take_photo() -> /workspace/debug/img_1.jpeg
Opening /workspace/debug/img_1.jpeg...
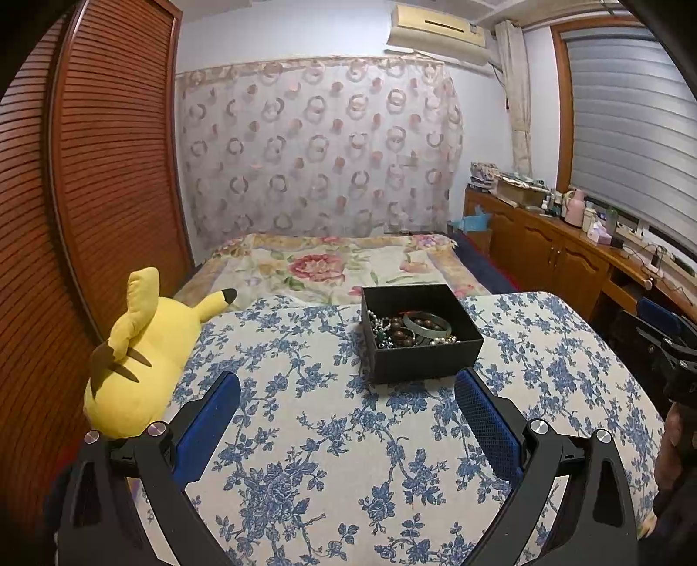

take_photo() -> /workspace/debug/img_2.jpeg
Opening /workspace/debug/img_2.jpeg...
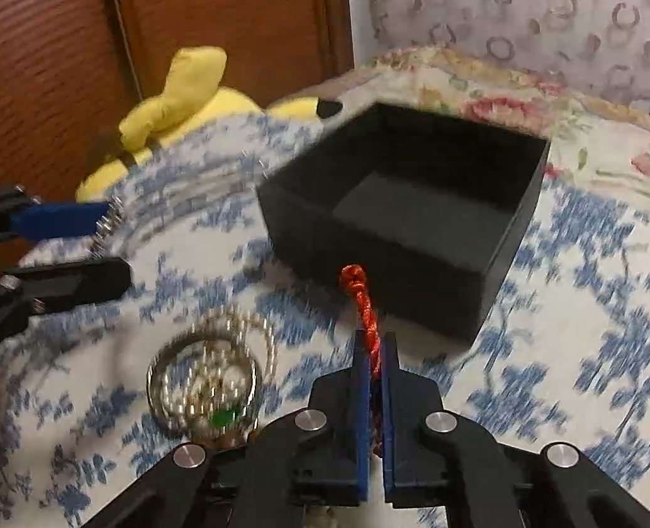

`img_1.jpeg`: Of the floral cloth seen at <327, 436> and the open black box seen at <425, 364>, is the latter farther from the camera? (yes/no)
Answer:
Yes.
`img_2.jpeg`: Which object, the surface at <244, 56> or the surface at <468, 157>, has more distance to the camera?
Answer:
The surface at <244, 56>.
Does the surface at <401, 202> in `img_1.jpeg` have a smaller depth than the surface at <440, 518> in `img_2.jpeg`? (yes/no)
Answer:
No.
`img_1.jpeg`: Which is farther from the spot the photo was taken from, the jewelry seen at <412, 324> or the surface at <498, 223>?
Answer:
The surface at <498, 223>.
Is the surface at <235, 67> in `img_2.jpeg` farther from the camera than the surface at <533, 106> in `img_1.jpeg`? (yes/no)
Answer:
No.
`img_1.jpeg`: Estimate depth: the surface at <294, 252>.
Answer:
1.36 meters.
